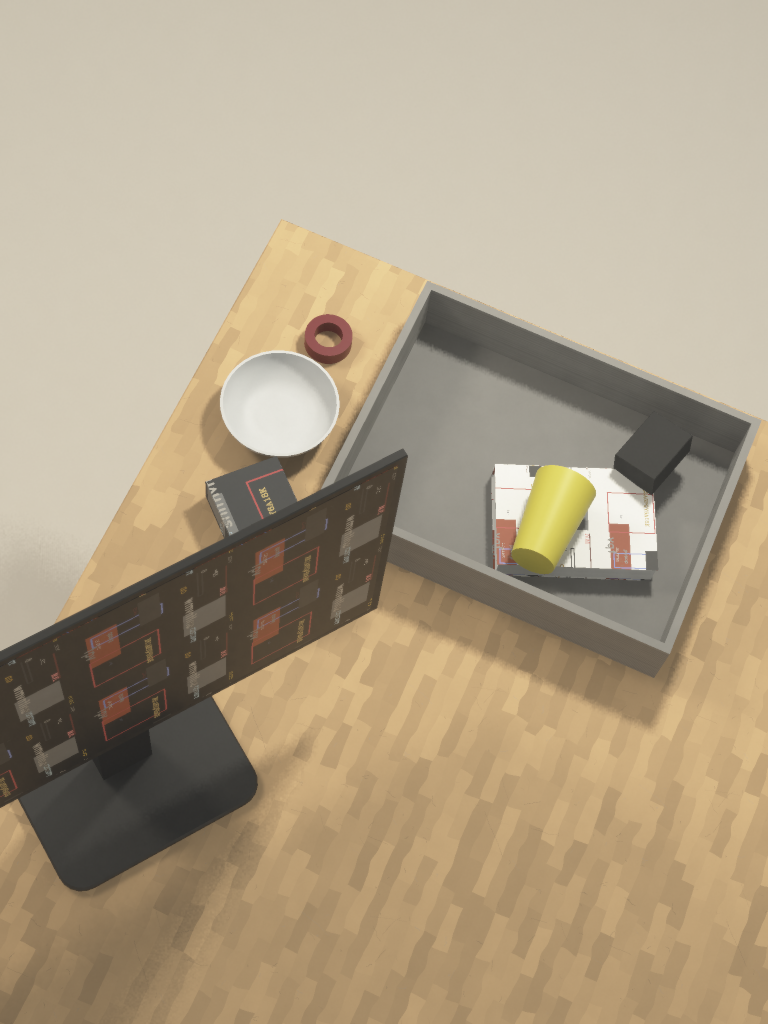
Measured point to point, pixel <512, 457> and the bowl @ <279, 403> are 0.27 meters apart.
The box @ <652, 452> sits 1.93 meters from the camera.
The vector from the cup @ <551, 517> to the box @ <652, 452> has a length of 0.16 meters.
